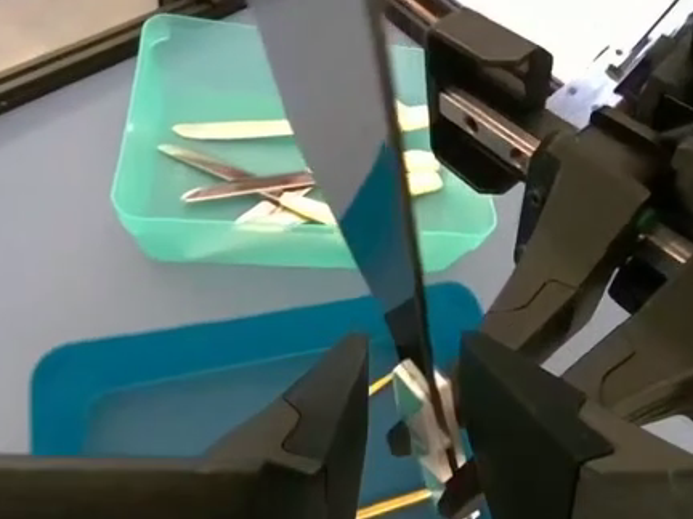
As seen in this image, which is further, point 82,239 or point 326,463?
point 82,239

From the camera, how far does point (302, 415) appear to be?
68 mm

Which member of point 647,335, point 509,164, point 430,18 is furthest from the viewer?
point 430,18

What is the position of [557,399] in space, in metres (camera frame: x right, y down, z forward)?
(0.030, 0.020, 0.073)

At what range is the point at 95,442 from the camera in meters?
0.303

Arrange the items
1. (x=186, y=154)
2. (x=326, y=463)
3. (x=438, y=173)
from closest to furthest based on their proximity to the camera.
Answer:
1. (x=326, y=463)
2. (x=186, y=154)
3. (x=438, y=173)

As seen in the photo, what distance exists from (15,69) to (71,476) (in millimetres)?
463

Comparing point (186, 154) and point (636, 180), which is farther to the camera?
point (186, 154)

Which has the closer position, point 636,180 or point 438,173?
point 636,180

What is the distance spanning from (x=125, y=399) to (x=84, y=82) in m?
0.267

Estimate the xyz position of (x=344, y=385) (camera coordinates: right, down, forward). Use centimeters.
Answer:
(0.0, 1.9, 7.8)

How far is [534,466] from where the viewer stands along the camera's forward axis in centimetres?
6.8

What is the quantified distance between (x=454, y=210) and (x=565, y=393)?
1.147ft

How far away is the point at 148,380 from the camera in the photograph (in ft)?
1.052

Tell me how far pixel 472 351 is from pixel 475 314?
0.239m

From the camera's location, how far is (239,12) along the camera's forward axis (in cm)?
50.4

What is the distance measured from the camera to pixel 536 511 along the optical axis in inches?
2.69

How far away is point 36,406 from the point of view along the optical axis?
249 mm

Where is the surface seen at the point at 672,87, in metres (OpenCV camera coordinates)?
(0.078, -0.041, 0.120)

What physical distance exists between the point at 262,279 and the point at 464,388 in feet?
0.946

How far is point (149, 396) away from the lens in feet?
1.051

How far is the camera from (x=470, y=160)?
0.178 meters

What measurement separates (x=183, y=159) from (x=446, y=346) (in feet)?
0.797
